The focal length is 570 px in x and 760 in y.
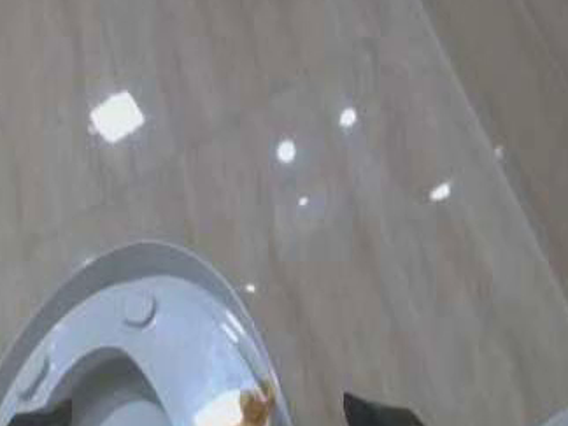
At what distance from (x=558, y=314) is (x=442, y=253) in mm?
135

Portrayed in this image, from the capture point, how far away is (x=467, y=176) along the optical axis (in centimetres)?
78.5

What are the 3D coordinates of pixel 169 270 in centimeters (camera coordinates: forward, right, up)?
(56.1, -11.7, -4.4)

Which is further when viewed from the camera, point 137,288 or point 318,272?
point 318,272

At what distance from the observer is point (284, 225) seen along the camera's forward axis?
824 millimetres

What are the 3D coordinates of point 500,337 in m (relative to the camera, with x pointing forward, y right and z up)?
(0.711, 0.249, -0.111)

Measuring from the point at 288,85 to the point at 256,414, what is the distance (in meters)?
0.550

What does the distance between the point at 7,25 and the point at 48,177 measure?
1.091 ft

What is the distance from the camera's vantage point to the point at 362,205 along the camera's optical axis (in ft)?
2.650

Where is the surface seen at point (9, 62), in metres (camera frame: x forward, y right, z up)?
(1.095, -0.560, 0.233)

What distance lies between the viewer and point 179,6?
1028 millimetres

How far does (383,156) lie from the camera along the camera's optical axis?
32.50 inches

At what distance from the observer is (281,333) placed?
772mm

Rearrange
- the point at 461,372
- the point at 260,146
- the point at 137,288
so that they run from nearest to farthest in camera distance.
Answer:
the point at 137,288 → the point at 461,372 → the point at 260,146

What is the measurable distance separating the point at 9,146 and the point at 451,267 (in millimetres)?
793

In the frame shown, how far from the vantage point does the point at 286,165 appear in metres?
0.858

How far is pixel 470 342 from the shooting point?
715 millimetres

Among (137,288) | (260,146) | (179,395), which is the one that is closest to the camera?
(179,395)

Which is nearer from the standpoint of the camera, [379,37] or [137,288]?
[137,288]

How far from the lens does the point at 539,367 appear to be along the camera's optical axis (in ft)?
2.271

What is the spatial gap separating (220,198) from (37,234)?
0.339m

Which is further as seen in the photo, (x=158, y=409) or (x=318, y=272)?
(x=318, y=272)

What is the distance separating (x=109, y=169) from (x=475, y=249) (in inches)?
22.55
